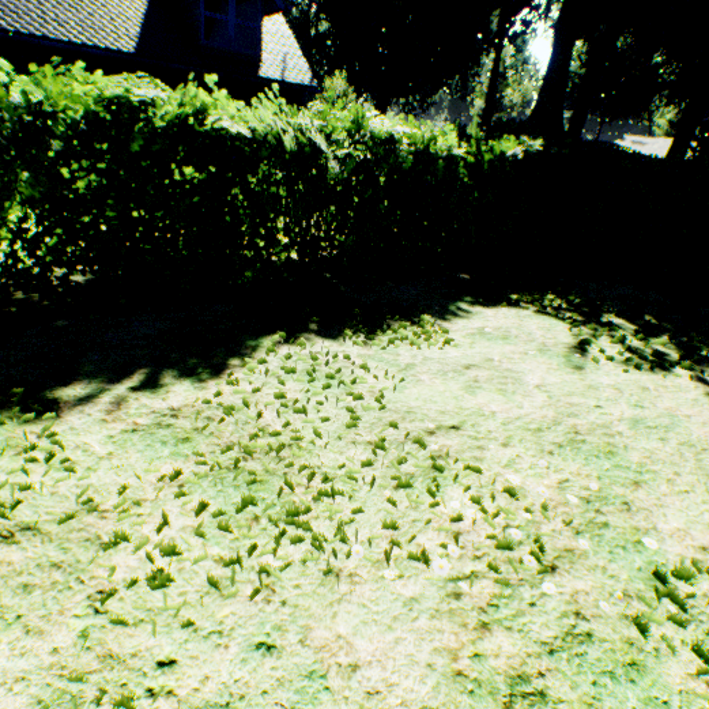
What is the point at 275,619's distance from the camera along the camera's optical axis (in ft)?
7.06

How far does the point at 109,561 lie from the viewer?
7.65 ft

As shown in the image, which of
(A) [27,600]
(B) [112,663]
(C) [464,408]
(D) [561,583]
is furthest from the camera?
(C) [464,408]

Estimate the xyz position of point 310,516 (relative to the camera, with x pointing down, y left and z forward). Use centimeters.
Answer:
(104, 28, 274)

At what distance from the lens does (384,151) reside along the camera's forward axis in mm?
6502

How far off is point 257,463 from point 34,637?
1523 mm

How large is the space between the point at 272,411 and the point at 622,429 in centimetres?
303

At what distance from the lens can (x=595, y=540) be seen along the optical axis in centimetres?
277

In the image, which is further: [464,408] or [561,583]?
[464,408]

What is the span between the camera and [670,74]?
40951 mm

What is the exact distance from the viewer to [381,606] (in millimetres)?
2213

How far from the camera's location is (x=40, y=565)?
2240 mm

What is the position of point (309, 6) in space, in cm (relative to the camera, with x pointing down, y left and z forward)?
(-4090, 544, 5195)

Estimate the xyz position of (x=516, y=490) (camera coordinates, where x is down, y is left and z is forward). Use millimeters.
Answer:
(941, -1103, 3036)

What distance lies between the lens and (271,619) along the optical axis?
215 cm

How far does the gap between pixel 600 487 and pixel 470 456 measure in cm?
93

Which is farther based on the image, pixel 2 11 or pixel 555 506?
pixel 2 11

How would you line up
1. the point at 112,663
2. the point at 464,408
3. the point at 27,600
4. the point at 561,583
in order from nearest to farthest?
the point at 112,663
the point at 27,600
the point at 561,583
the point at 464,408

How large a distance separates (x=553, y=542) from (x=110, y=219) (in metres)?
4.92

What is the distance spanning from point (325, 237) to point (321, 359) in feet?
8.70

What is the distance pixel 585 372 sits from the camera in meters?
4.91

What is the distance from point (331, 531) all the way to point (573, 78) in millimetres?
55280

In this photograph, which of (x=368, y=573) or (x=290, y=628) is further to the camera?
(x=368, y=573)
